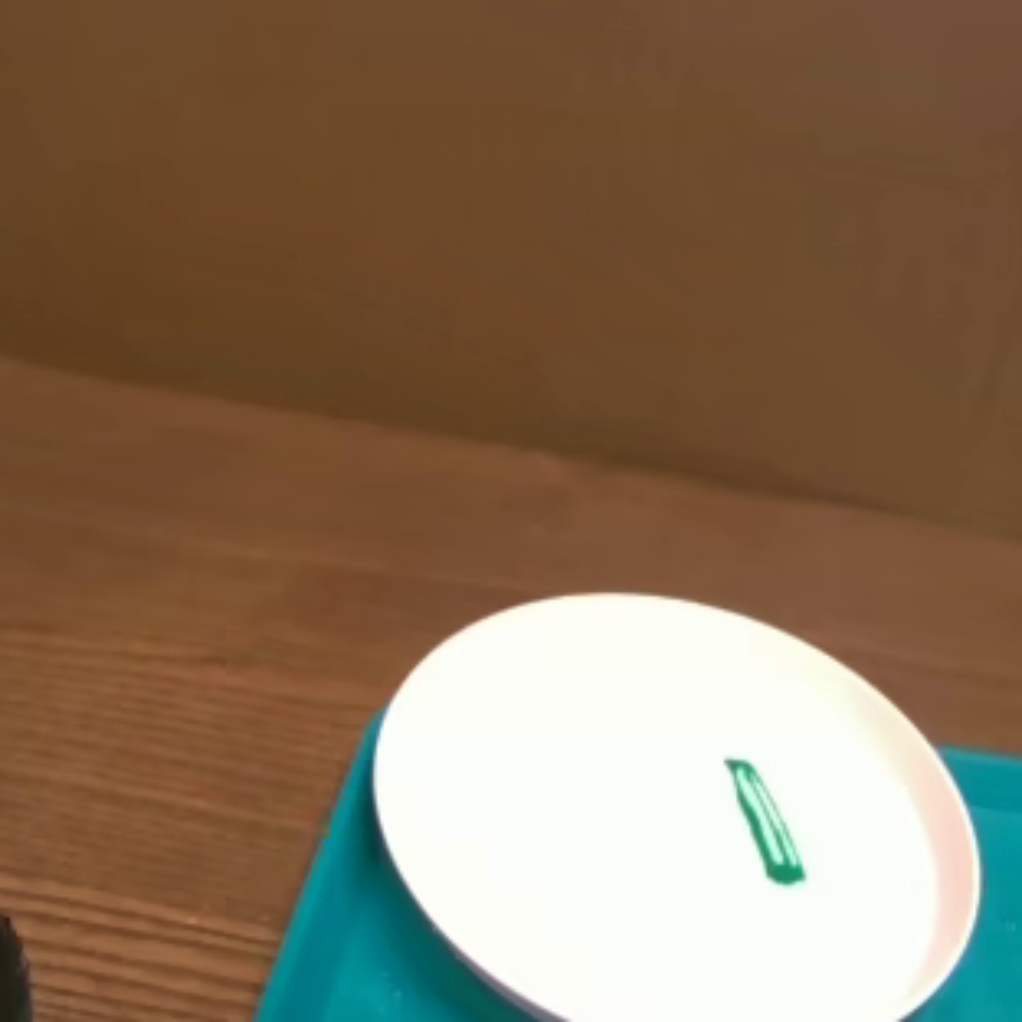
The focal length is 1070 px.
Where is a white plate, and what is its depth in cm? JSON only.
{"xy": [601, 725], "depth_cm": 38.0}
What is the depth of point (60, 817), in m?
0.326
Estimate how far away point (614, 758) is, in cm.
36.9
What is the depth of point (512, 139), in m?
0.551
